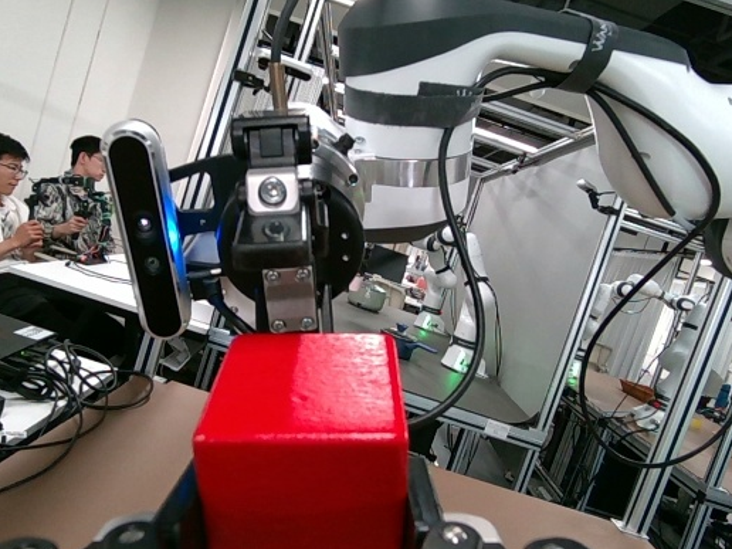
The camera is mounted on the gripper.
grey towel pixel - not visible
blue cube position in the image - not found
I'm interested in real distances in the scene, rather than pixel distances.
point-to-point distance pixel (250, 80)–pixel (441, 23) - 34.5 inches
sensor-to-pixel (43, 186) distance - 94.1 inches
